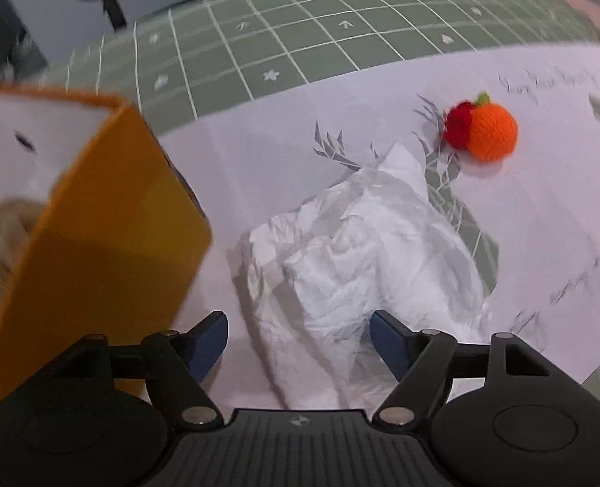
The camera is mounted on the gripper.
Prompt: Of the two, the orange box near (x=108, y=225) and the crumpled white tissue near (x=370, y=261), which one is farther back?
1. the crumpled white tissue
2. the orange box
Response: 1

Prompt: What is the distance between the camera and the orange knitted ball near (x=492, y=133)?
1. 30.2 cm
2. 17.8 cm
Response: 2

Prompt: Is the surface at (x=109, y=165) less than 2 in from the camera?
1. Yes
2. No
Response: 2

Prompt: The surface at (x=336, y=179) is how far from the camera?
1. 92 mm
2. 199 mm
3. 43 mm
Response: 2

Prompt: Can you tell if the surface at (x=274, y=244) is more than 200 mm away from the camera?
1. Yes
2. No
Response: 2

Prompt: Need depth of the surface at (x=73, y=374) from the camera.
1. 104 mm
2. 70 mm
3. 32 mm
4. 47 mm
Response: 2

